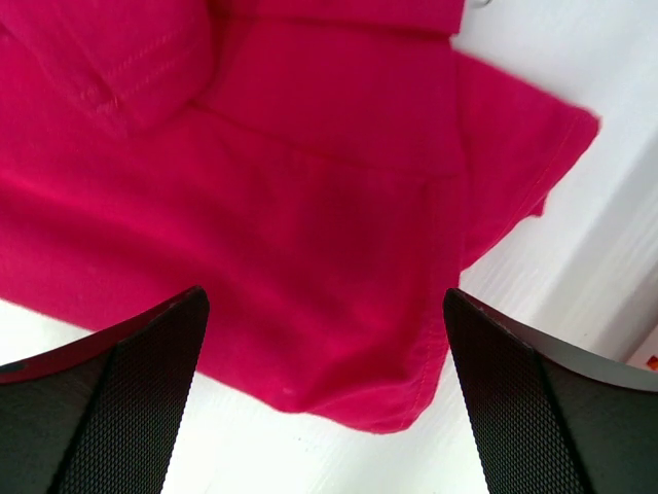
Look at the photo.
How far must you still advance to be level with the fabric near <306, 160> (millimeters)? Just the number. 51
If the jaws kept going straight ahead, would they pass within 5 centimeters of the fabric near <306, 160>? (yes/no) Yes
